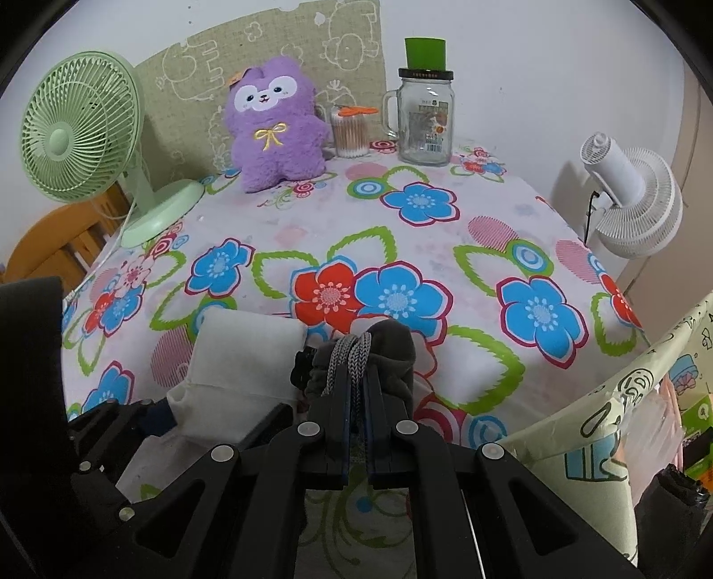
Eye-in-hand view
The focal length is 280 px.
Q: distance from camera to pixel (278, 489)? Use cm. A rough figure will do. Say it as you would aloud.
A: five centimetres
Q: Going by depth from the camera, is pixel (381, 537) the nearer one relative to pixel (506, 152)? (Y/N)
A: Y
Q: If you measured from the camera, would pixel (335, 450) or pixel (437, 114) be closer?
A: pixel (335, 450)
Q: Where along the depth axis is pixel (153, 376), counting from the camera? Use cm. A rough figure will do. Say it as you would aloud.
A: seventeen centimetres
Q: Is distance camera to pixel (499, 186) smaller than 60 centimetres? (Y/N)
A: Y
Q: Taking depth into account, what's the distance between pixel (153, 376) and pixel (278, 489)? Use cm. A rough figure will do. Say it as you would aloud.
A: nineteen centimetres
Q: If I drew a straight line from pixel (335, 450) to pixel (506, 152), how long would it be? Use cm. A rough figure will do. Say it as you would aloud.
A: sixty-two centimetres
